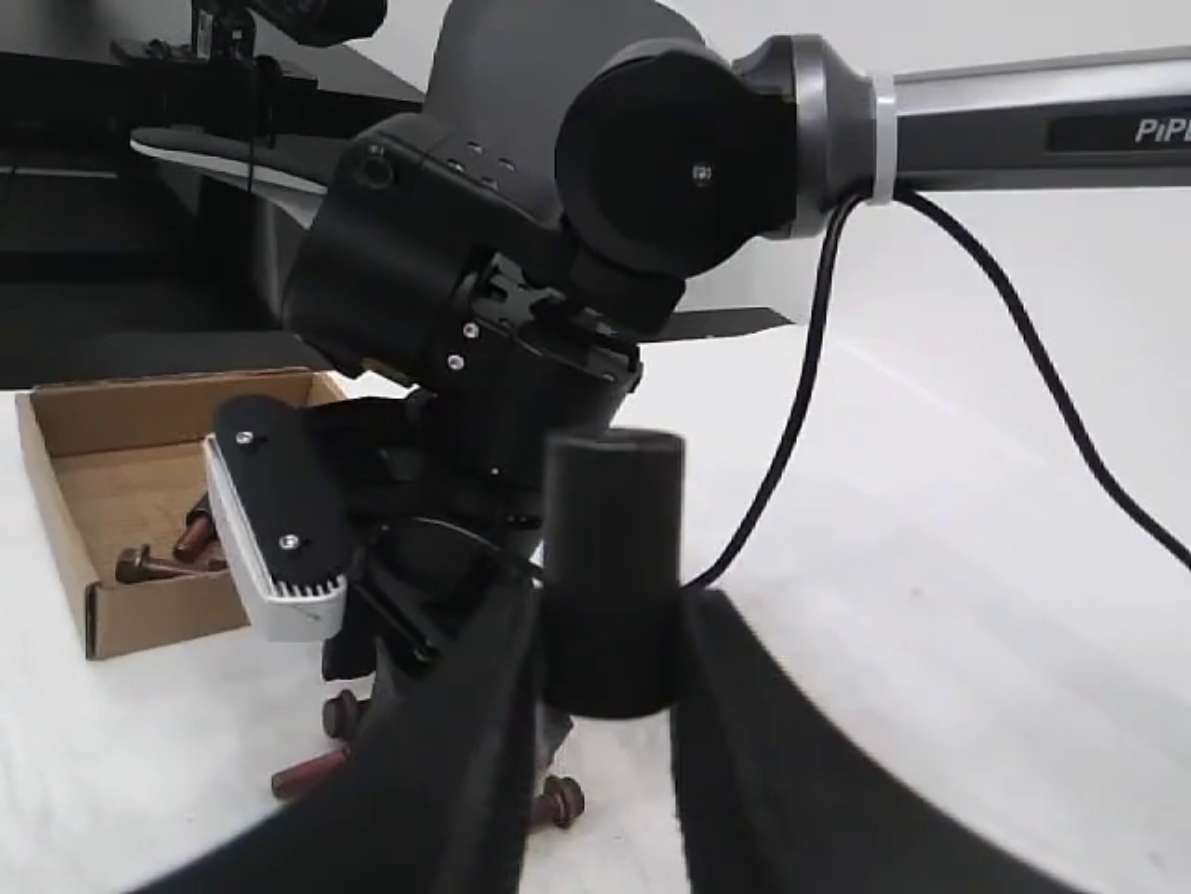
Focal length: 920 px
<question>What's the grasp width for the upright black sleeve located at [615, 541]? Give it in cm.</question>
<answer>1.7 centimetres</answer>
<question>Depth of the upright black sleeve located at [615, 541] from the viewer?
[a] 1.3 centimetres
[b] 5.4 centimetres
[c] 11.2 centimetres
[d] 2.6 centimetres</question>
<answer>c</answer>
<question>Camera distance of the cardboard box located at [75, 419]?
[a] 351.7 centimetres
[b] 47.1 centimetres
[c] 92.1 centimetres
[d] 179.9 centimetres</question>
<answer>b</answer>
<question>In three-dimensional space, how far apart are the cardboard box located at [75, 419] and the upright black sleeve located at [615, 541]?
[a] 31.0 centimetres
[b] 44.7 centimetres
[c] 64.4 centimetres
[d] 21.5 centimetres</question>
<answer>b</answer>
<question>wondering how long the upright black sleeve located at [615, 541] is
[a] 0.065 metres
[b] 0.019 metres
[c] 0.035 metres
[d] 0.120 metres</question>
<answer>c</answer>
